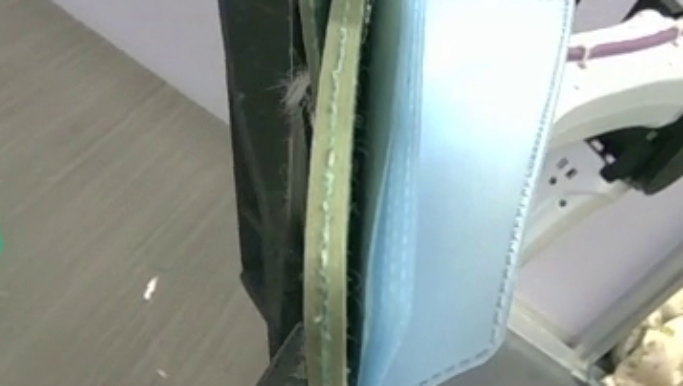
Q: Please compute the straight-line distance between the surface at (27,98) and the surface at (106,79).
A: Roughly 10.5cm.
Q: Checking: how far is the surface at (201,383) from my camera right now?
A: That's 70.1cm.
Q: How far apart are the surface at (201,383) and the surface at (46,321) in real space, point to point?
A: Approximately 13.7cm.
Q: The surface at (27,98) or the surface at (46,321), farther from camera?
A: I'd go with the surface at (27,98).
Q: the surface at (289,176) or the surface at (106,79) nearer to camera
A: Should be the surface at (289,176).
